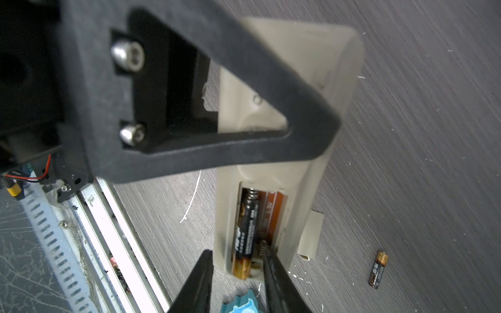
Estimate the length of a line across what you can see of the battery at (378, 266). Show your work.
Physical span ≈ 4.4 cm
Edge pixels: (372, 286), (383, 252)
Span in pixels = √((383 - 372)² + (286 - 252)²) = 36 px
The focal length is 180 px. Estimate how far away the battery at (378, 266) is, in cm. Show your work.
Distance from the camera = focal length · physical span / span in pixels = 180 · 4.4 / 36 = 22.0 cm
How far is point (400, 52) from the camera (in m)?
0.238
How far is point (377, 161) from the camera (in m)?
0.235
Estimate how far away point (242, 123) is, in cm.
6.6
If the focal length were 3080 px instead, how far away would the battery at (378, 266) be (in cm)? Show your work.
Distance from the camera = focal length · physical span / span in pixels = 3080 · 4.4 / 36 = 376.4 cm
